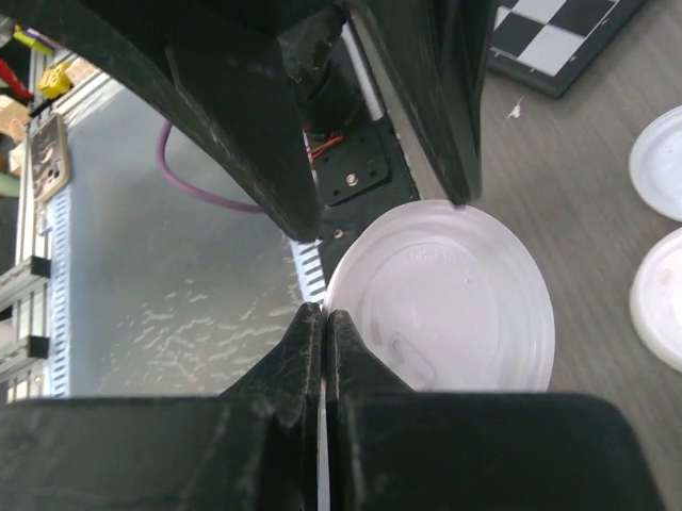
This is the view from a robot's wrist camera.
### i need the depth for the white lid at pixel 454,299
16.7 centimetres

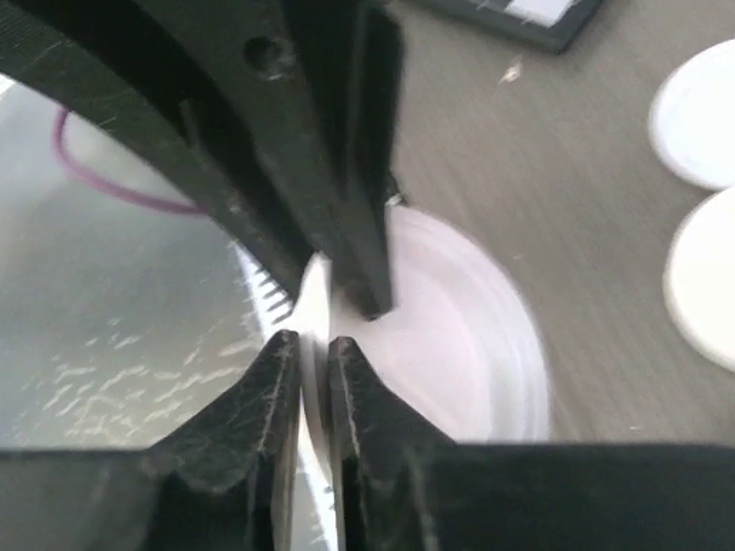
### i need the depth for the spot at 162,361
47.1 centimetres

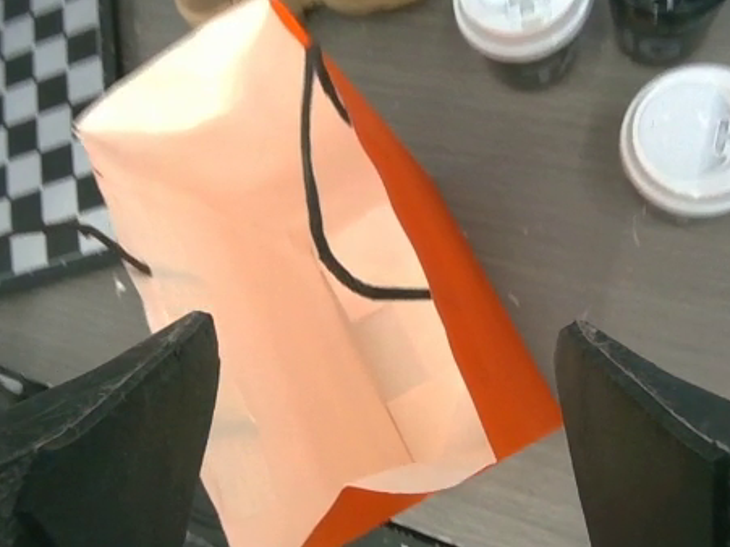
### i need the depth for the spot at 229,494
26.7 centimetres

